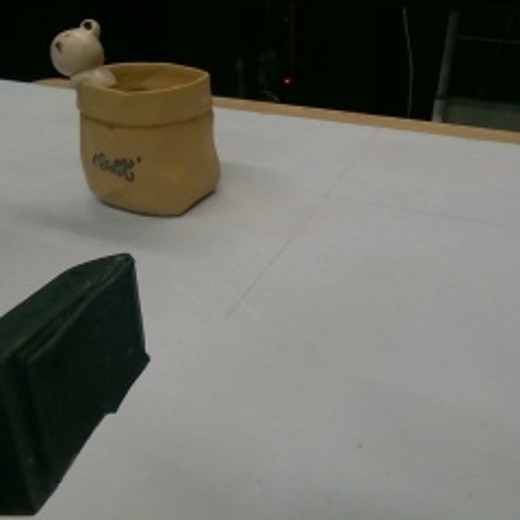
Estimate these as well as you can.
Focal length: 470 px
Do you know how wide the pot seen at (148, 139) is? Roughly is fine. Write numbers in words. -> Eighty millimetres
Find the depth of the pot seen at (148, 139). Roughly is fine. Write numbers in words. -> Two hundred sixty-three millimetres
